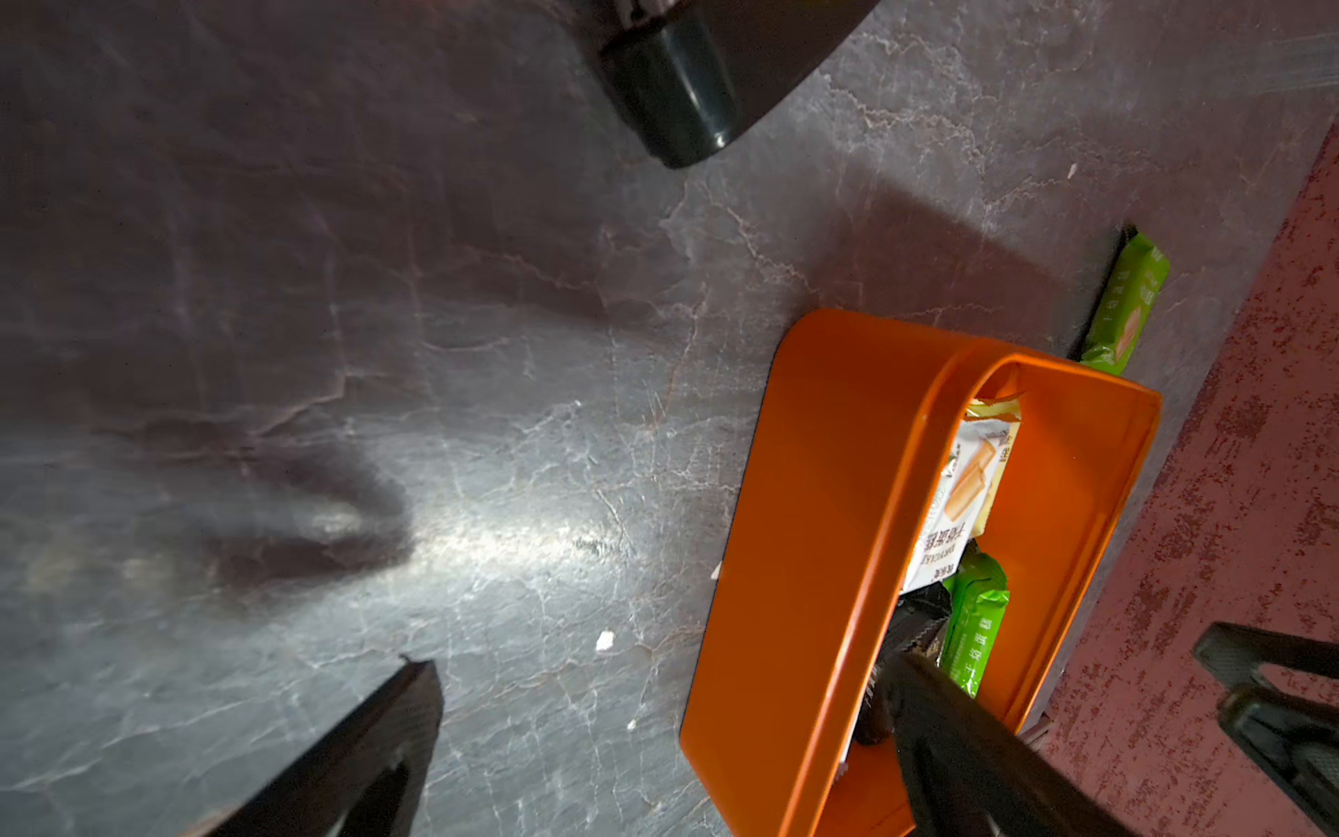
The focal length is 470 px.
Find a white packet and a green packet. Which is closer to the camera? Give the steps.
White packet: pixel (983, 434), depth ≈ 17.9 cm
Green packet: pixel (1141, 268), depth ≈ 26.9 cm
Compare the depths: 17.9 < 26.9
Answer: white packet
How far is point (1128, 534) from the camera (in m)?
0.516
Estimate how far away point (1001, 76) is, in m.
0.176
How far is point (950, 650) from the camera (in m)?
0.244
